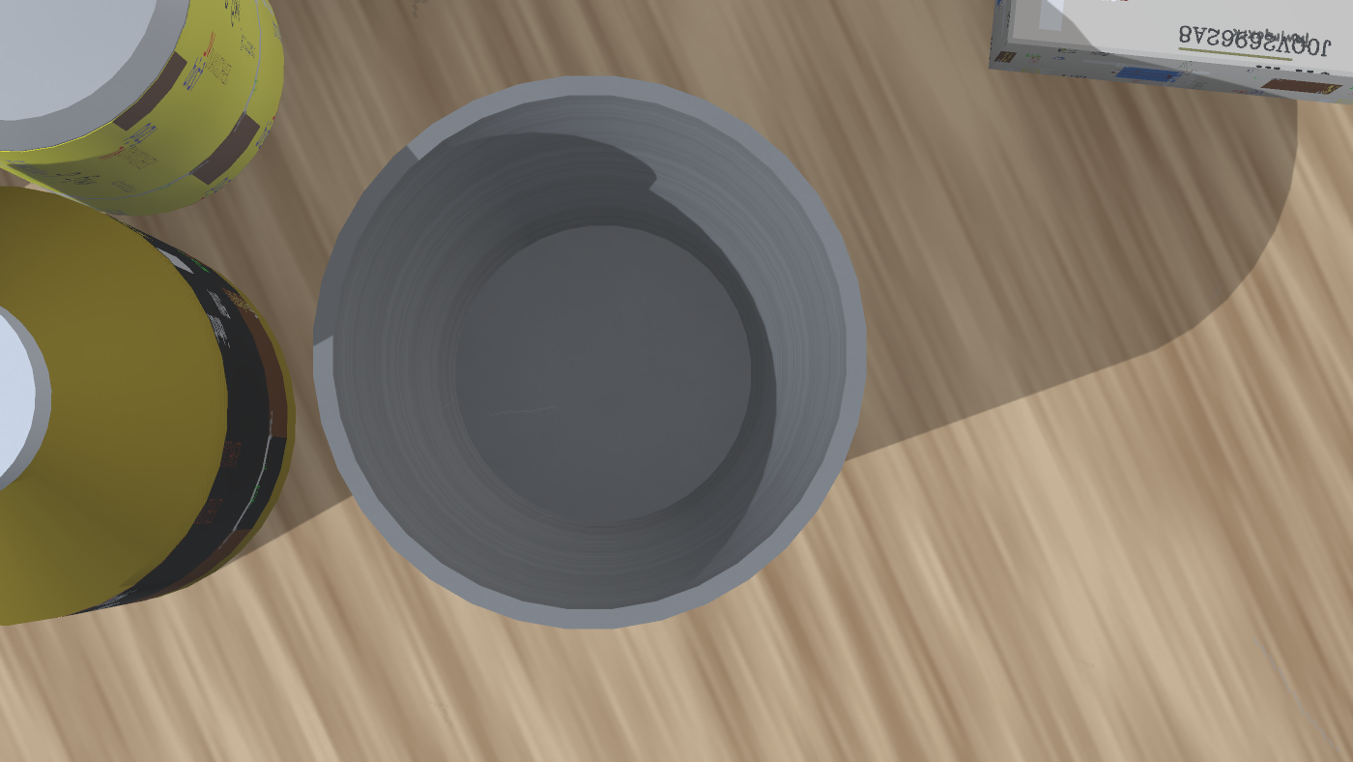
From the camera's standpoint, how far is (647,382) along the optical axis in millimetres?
667

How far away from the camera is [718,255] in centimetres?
65.1

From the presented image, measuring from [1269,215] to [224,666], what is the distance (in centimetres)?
20.4

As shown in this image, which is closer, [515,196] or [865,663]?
[515,196]

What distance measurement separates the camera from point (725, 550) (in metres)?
0.58

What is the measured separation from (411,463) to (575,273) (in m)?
0.07

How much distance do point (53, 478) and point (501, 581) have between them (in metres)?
0.08

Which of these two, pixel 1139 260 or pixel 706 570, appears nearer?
pixel 706 570

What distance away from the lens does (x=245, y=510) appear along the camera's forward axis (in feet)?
2.06

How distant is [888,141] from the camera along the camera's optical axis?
67.2cm

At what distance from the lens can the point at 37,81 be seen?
53.8cm

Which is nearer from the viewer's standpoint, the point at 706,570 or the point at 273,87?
the point at 706,570

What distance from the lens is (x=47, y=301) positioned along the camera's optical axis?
529mm

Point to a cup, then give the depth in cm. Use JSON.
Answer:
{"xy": [590, 352], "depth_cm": 66.7}

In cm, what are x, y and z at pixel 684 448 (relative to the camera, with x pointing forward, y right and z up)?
(66.6, 0.1, -1.2)

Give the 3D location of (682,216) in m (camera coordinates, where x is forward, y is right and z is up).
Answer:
(0.641, 0.001, 0.028)

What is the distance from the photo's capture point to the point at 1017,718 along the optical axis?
0.67 m

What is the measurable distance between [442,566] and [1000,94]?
0.534ft
